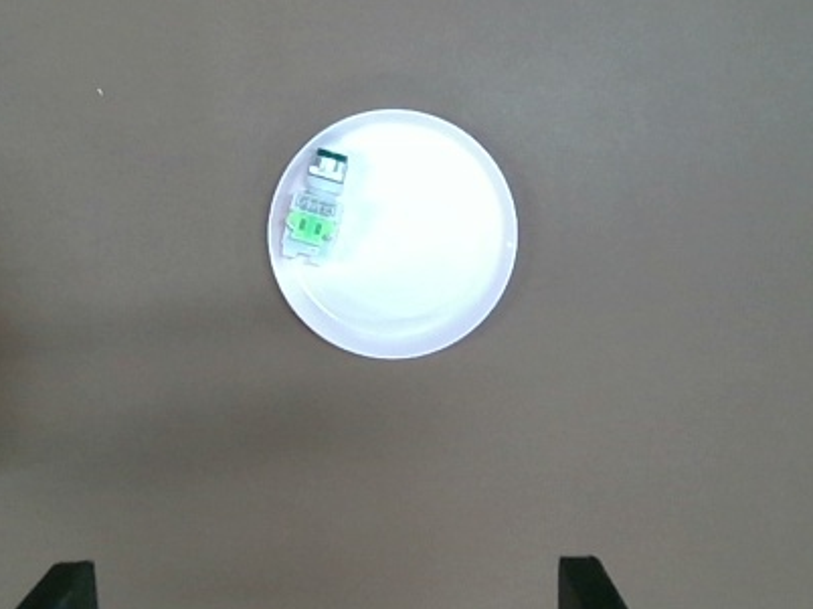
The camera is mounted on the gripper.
Taken left-right from the claw, the plate at pixel column 413, row 274 is located 0.04 meters right.
The along-axis distance from the fingertips to the plate at pixel column 413, row 274 works out to 0.44 meters.
Aligning the fingers with the plate at pixel column 413, row 274, as seen in the wrist camera, takes a vertical move of 0.02 meters up.
